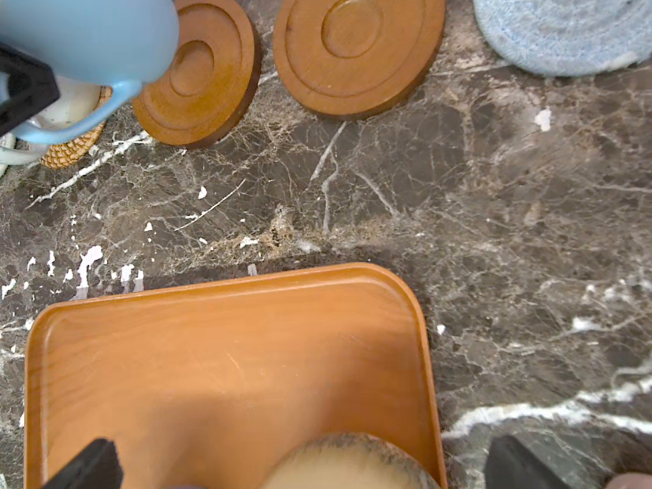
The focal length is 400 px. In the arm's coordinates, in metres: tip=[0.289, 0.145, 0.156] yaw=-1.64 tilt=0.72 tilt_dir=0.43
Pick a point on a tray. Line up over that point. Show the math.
Tray: pixel (209, 373)
Going straight down, the gripper lands at: (393, 363)
Gap right in the image ≈ -0.121 m
Gap up in the image ≈ -0.013 m
Image right, in the arm's axes = (cos(yaw), sin(yaw)) = (cos(-1.64), sin(-1.64)) = (-0.069, -0.998)
Image up, in the arm's axes = (-sin(yaw), cos(yaw)) = (0.998, -0.069)
Move = gap right × image right + gap up × image up = -0.121 × (-0.069, -0.998) + (-0.013) × (0.998, -0.069) = (-0.005, 0.122) m
Goal = tip + move = (0.289, 0.145) + (-0.005, 0.122) = (0.284, 0.267) m
Length of the move = √((-0.005)² + 0.122²) = 0.122 m
Lined up already (within 0.02 m)? 0.122 ≥ 0.02, so no
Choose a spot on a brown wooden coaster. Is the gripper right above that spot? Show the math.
Brown wooden coaster: pixel (360, 20)
Going straight down, the gripper lands at: (393, 363)
Gap right in the image ≈ -0.012 m
Gap up in the image ≈ 0.195 m
Image right, in the arm's axes = (cos(yaw), sin(yaw)) = (cos(-1.64), sin(-1.64)) = (-0.069, -0.998)
Image up, in the arm's axes = (-sin(yaw), cos(yaw)) = (0.998, -0.069)
Move = gap right × image right + gap up × image up = -0.012 × (-0.069, -0.998) + 0.195 × (0.998, -0.069) = (0.195, -0.001) m
Goal = tip + move = (0.289, 0.145) + (0.195, -0.001) = (0.484, 0.144) m
Length of the move = √(0.195² + (-0.001)²) = 0.195 m
Lined up (within 0.02 m)? 0.195 ≥ 0.02, so no
